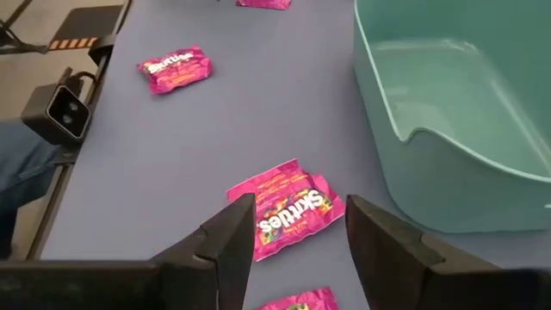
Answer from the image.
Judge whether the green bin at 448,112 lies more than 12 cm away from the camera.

yes

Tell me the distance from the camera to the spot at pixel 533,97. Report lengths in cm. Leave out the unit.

26.8

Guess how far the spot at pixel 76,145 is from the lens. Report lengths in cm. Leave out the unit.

28.8

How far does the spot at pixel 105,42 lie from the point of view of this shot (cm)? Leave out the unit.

38.2

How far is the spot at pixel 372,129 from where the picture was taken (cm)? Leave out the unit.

26.6

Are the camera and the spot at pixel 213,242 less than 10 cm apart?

yes

